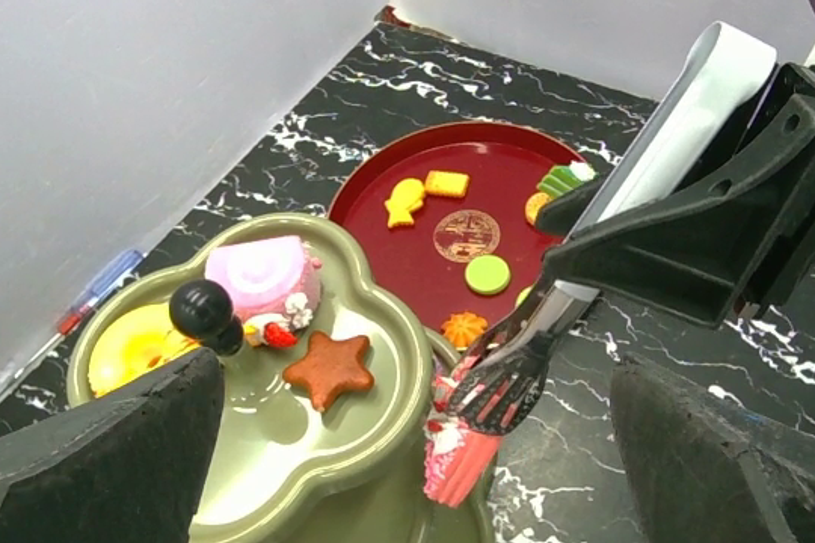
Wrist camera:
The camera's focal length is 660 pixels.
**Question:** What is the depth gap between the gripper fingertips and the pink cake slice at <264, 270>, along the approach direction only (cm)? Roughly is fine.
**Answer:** The along-axis distance from the fingertips to the pink cake slice at <264, 270> works out to 15 cm.

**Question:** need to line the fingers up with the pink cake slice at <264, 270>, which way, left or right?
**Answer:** Aligning the TCP with the pink cake slice at <264, 270> requires a shift to the left.

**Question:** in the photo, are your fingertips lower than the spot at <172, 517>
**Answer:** No.

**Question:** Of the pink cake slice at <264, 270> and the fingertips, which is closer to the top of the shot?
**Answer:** The pink cake slice at <264, 270> is nearer the top of the shot than the fingertips.

